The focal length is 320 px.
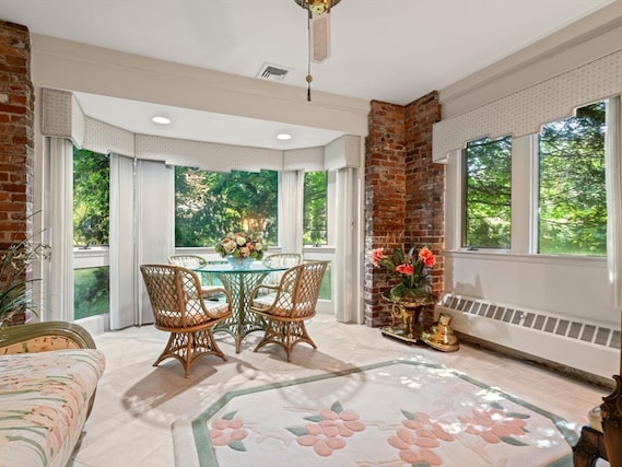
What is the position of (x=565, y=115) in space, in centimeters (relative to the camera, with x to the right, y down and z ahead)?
(193, -90, 255)

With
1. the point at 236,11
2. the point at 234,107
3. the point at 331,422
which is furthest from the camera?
the point at 234,107

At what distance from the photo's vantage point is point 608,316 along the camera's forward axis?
2421 millimetres

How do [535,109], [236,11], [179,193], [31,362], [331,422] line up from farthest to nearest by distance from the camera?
[179,193] → [535,109] → [236,11] → [331,422] → [31,362]

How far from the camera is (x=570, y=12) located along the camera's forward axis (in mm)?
2404

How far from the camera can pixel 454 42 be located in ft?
9.01

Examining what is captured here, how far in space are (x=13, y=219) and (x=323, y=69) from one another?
2.92 meters

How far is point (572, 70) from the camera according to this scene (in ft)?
8.24

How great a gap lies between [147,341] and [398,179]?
342cm

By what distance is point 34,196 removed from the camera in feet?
8.47

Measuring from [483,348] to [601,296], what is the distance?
3.73 ft

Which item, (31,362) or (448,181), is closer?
(31,362)

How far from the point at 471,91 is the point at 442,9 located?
1.25 m

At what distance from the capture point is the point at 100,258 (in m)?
3.65

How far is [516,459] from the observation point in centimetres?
163

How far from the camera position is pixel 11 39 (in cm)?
238

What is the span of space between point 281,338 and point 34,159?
263cm

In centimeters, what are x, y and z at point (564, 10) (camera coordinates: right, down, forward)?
(179, -158, 238)

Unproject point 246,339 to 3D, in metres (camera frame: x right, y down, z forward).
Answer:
(-0.70, 1.14, 3.43)

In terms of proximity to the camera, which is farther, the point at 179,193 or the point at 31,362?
the point at 179,193

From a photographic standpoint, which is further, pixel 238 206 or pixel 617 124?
pixel 238 206

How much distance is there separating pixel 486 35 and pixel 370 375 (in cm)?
288

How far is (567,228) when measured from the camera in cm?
275
